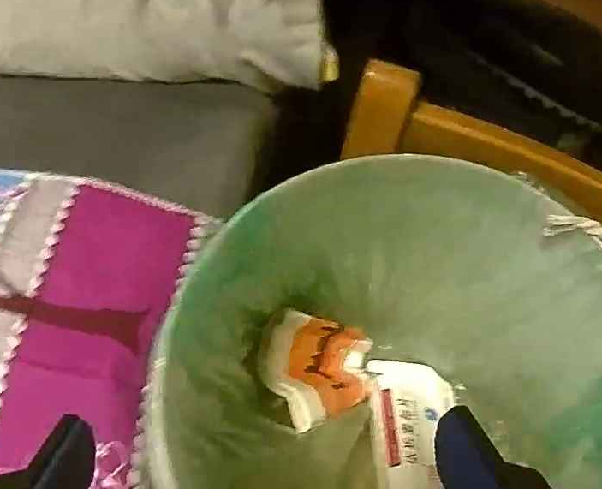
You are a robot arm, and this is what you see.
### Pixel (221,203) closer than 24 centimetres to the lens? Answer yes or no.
no

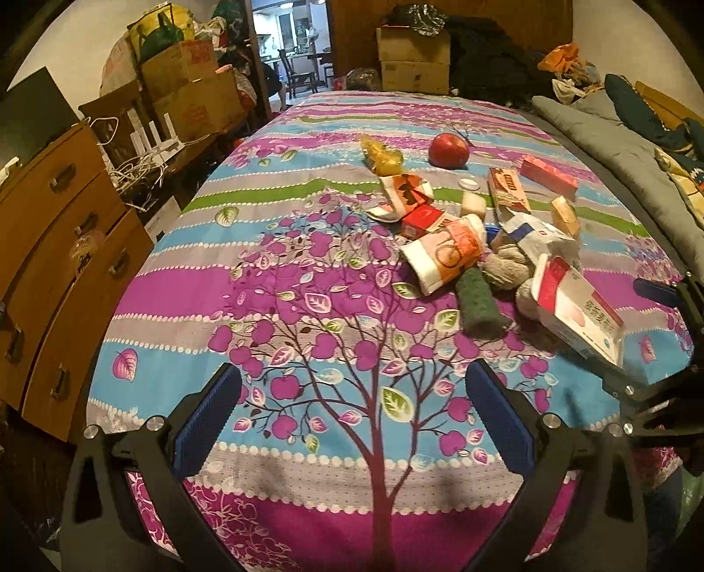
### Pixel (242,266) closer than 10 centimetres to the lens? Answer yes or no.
no

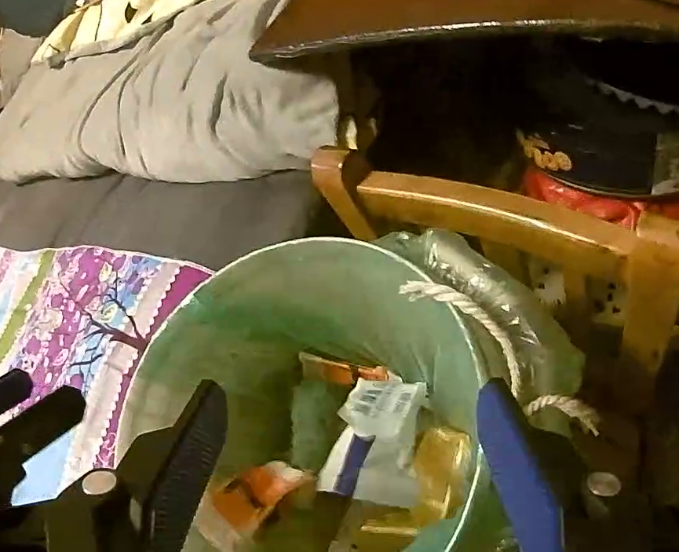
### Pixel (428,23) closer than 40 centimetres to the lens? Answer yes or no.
yes

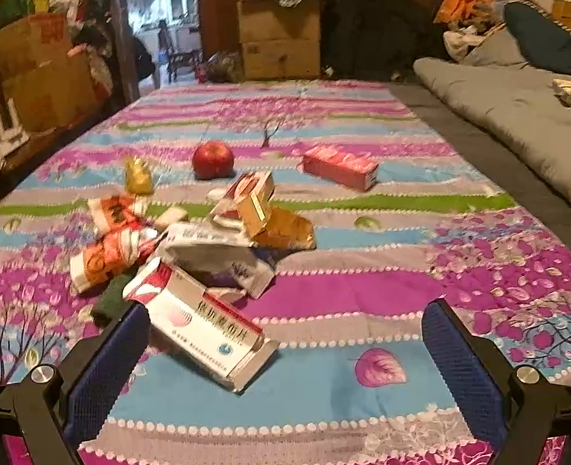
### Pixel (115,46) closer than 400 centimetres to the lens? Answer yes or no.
yes

